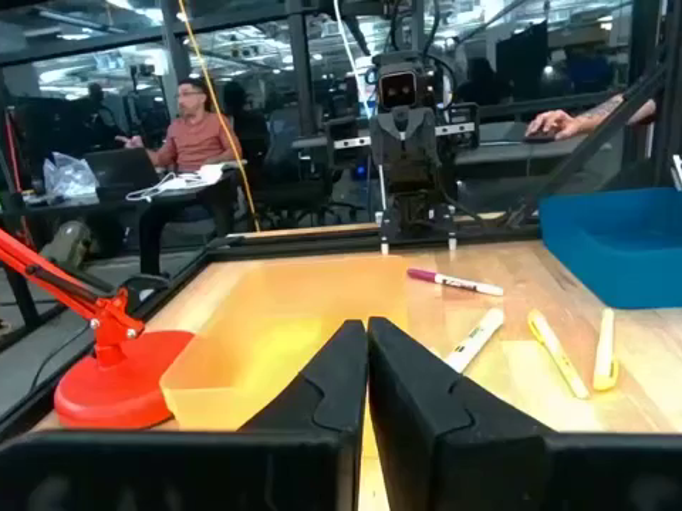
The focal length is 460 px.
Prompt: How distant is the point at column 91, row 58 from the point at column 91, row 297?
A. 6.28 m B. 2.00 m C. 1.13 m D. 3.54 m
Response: D

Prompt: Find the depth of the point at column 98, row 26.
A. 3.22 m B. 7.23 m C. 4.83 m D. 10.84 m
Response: A

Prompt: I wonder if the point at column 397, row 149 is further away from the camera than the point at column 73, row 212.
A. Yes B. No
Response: B

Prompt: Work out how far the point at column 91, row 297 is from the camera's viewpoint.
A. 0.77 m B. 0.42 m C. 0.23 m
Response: B

